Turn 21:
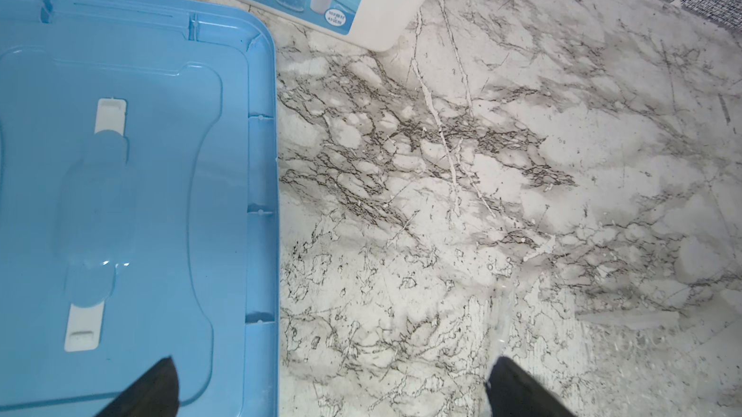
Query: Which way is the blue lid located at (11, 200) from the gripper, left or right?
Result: For the blue lid located at (11, 200), it's left.
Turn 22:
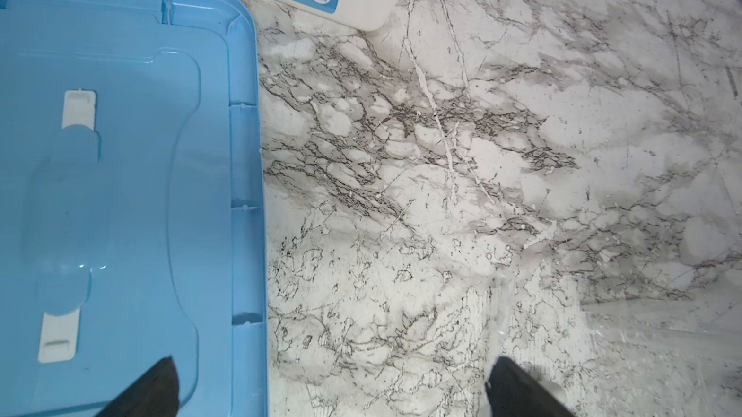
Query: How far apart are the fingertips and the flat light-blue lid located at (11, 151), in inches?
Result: My estimate: 9.8 inches.
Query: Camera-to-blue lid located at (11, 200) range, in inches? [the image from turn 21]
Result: It's about 8.3 inches away.
